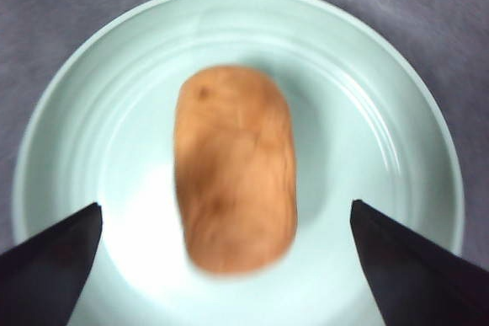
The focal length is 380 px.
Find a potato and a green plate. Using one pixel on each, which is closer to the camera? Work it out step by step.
Potato: pixel (235, 170), depth ≈ 14.2 cm
Green plate: pixel (374, 144), depth ≈ 18.0 cm
Compare the depths: 14.2 < 18.0
Closer to the camera: potato
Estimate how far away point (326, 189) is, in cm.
18.4
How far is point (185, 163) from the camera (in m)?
0.15
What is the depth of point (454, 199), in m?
0.16
